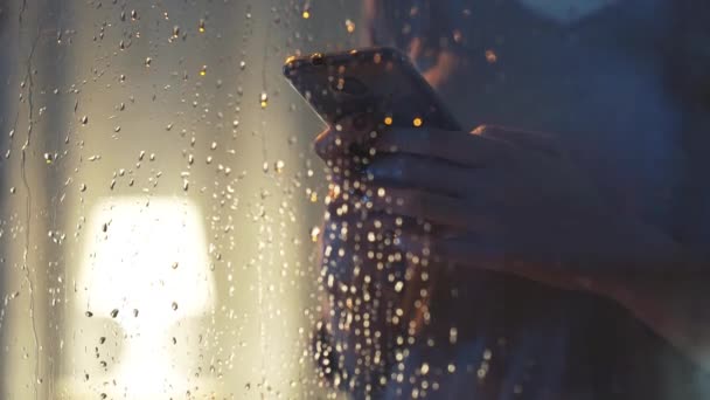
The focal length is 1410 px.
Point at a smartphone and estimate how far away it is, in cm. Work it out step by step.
Pixel: (368, 88)
Opposite edges: (284, 69), (459, 125)
Span in pixels = sqrt((459 - 284)**2 + (125 - 69)**2) = 184 px
Physical span ~ 11.5 cm
Depth = focal length * physical span / span in pixels = 1410 * 11.5 / 184 = 88.1 cm
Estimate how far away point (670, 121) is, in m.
0.897
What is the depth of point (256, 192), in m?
0.930
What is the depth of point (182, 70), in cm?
98.3
